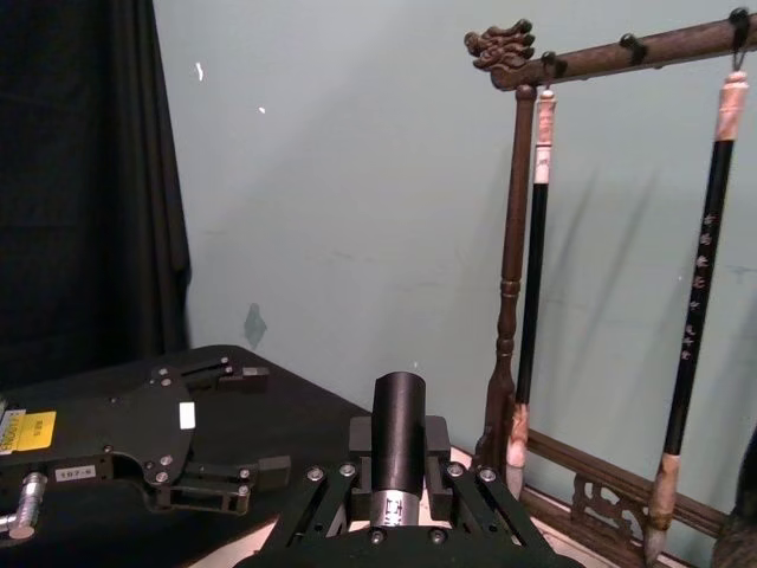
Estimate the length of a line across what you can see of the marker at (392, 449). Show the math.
True span ≈ 1.7 cm
Edge pixels: (371, 449), (423, 450)
Span in pixels = sqrt((423 - 371)^2 + (450 - 449)^2) = 52 px
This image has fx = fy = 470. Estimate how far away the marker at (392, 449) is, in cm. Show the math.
Distance from the camera = focal length * true span / span in pixels = 470 * 1.7 / 52 = 15.4 cm
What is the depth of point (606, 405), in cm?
36.6
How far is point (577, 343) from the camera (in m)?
0.376
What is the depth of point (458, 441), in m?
0.477
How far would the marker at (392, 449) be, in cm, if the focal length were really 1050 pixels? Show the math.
Distance from the camera = focal length * true span / span in pixels = 1050 * 1.7 / 52 = 34.3 cm
